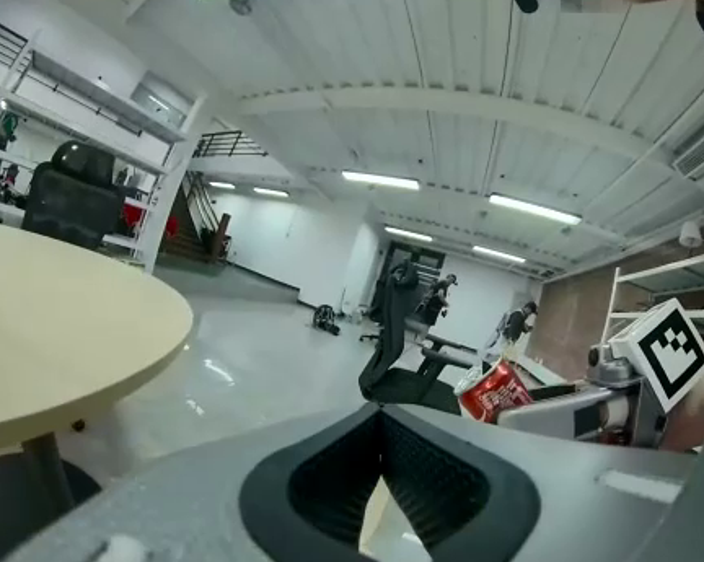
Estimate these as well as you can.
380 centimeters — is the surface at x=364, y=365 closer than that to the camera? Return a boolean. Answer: true
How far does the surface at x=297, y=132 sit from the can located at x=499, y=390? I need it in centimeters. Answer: 424 centimeters
